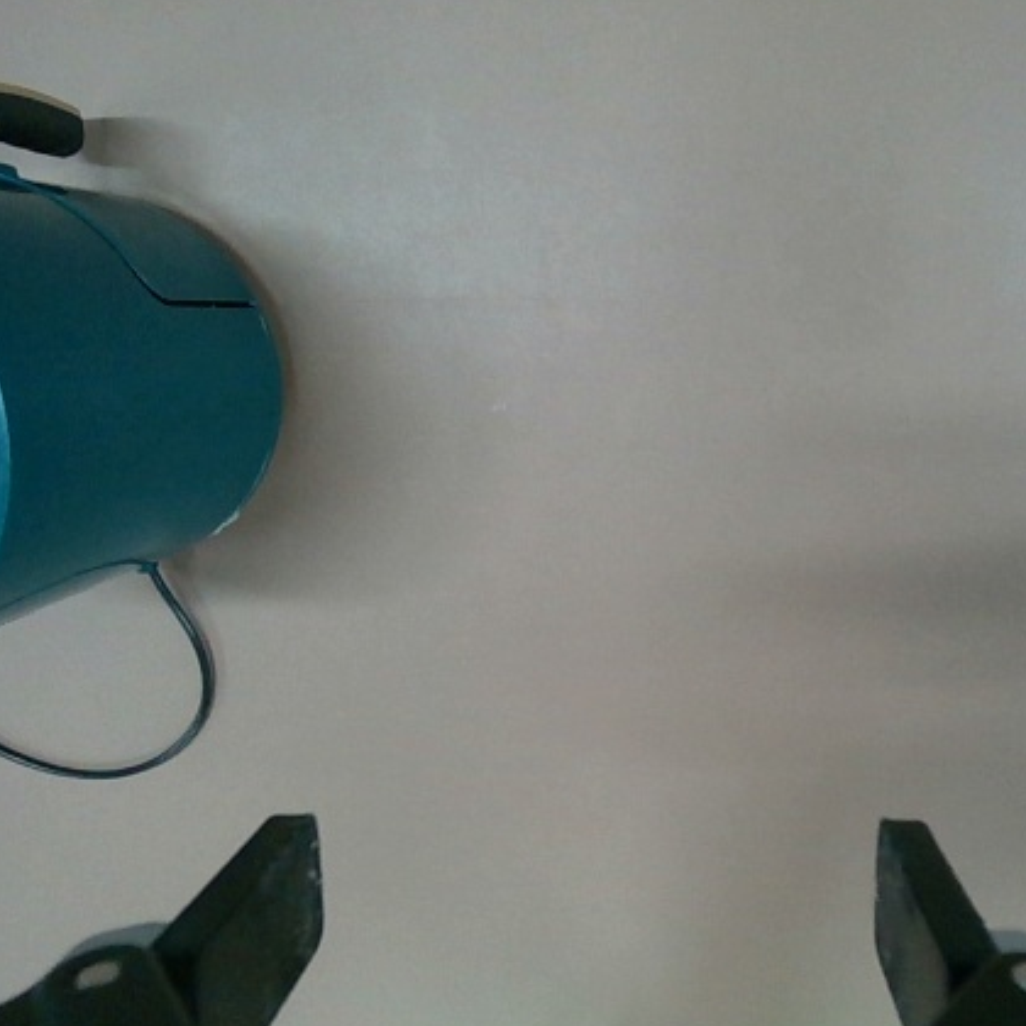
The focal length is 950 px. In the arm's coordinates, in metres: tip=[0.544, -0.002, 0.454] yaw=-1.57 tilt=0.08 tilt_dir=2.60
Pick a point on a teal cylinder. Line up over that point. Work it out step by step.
Teal cylinder: at (76, 404)
Going straight down, the gripper lands at: (670, 509)
Offset right in the image ≈ -0.245 m
Offset up in the image ≈ 0.080 m
Image right, in the arm's axes = (cos(yaw), sin(yaw)) = (cos(-1.57), sin(-1.57)) = (0.001, -1.000)
Image up, in the arm's axes = (-sin(yaw), cos(yaw)) = (1.000, 0.001)
Move = offset right · image right + offset up · image up = -0.245 · (0.001, -1.000) + 0.080 · (1.000, 0.001) = (0.080, 0.245) m
Goal = tip + move = (0.544, -0.002) + (0.080, 0.245) = (0.624, 0.243) m
Distance to move = √(0.080² + 0.245²) = 0.258 m
Lined up before moving (within 0.02 m)? 0.258 ≥ 0.02, so no
